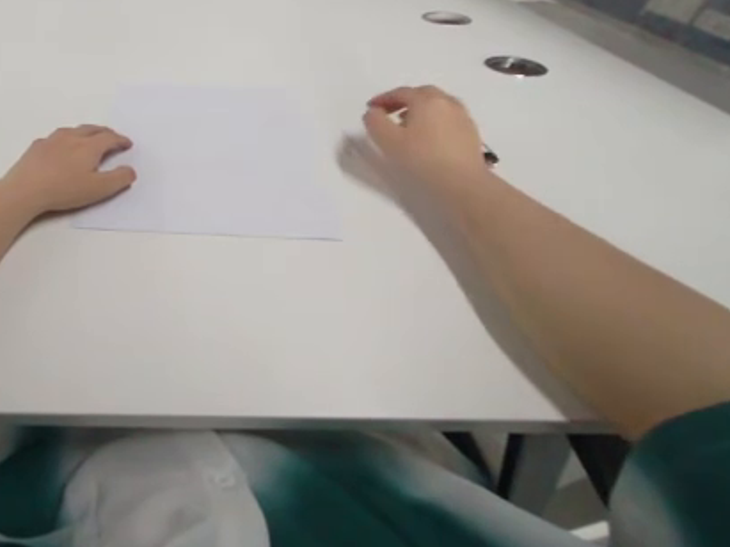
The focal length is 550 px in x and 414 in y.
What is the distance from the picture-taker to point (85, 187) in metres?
0.40

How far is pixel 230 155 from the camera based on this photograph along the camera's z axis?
50.2 cm

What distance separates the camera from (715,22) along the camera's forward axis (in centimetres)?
87.9

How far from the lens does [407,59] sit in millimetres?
755

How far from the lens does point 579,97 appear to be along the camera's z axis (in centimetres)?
74.9

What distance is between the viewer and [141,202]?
43.5 centimetres

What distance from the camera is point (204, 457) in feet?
1.18

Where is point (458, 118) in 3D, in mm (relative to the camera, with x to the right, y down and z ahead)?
(77, -164, 487)

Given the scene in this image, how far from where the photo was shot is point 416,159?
466mm

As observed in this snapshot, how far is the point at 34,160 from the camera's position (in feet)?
1.24
